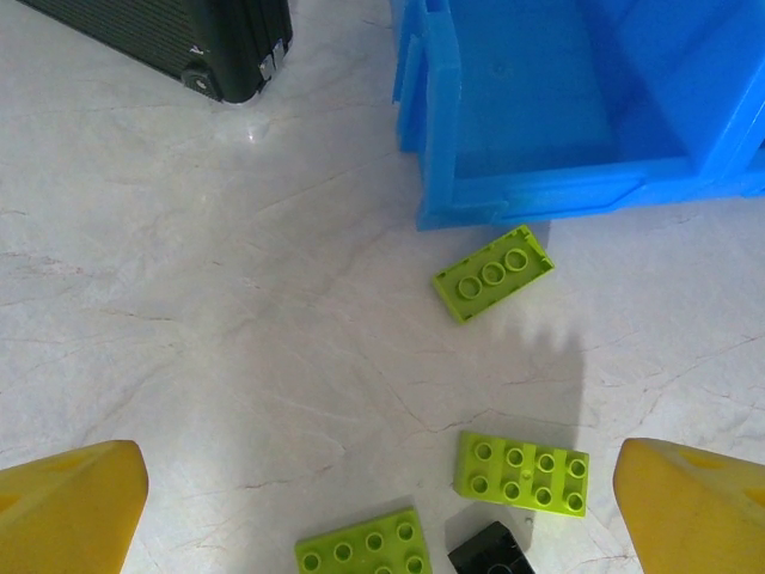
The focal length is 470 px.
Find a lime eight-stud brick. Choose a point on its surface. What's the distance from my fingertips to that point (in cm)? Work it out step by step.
Where the fingertips would meet: pixel (379, 466), depth: about 9.3 cm
Lime eight-stud brick: pixel (386, 544), depth: about 23.1 cm
Ahead = object depth - fingertip depth = 23.1 - 9.3 = 13.8 cm
Right of the fingertips: about 0.5 cm
Down from the fingertips: about 9.2 cm
Total distance = sqrt(ahead^2 + right^2 + down^2) = sqrt(13.8^2 + 0.5^2 + 9.2^2) = 16.6 cm
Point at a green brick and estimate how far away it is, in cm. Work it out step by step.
Position in the image: (500, 471)
Edge pixels: (457, 463), (585, 485)
Span in pixels = sqrt((585 - 457)^2 + (485 - 463)^2) = 130 px
True span: about 6.4 cm
Depth = focal length * true span / span in pixels = 470 * 6.4 / 130 = 23.1 cm
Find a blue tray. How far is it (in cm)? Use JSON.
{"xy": [548, 108], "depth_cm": 30.1}
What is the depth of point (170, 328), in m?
0.26
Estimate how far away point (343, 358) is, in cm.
26.2
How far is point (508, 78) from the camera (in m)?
0.30
